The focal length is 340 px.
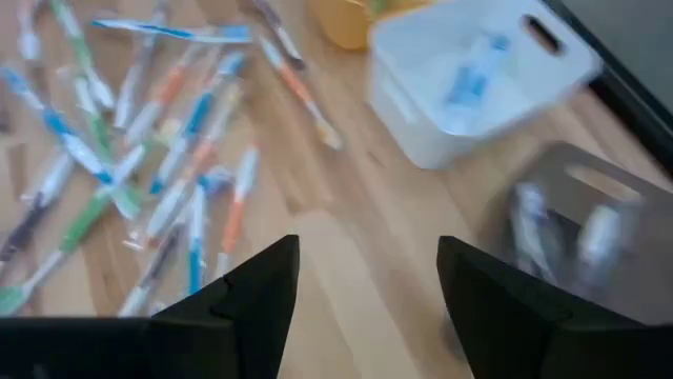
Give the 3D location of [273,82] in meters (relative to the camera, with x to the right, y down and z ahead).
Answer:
(-0.070, -0.122, 0.383)

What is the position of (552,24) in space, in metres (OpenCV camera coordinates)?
(0.228, -0.175, 0.357)

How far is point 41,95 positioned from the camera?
0.35 m

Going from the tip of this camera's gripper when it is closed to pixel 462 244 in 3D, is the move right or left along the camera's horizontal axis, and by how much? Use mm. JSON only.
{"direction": "right", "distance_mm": 25}

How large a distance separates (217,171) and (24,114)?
20.2 cm

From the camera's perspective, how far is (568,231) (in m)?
0.30

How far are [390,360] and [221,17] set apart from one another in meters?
0.42

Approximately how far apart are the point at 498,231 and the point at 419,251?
0.264 feet

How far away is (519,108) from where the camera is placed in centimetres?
39.4

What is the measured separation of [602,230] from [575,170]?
0.185 ft

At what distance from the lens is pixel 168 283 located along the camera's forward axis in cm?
28.6

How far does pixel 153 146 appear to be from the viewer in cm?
32.7

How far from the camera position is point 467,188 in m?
0.35

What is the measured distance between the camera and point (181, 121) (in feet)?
1.13

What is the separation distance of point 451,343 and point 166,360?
30.0cm

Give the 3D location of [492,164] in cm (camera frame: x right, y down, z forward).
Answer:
(16.9, -2.8, 36.8)

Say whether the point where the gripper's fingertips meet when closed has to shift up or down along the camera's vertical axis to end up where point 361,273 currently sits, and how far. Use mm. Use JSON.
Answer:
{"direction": "down", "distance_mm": 55}

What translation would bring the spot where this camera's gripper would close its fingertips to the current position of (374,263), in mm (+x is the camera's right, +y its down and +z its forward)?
(24, 48, 204)

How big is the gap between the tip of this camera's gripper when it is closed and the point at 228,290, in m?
0.05

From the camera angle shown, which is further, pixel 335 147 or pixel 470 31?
pixel 470 31

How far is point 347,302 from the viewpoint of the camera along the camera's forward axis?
0.30m

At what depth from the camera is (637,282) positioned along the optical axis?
275mm

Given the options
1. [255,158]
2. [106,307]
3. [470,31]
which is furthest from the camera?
[470,31]

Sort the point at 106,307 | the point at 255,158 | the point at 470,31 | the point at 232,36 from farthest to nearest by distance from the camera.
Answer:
the point at 470,31 > the point at 232,36 > the point at 255,158 > the point at 106,307

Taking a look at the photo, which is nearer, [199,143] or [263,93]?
[199,143]

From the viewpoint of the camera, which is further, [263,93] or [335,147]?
[263,93]

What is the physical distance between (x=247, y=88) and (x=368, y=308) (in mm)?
261
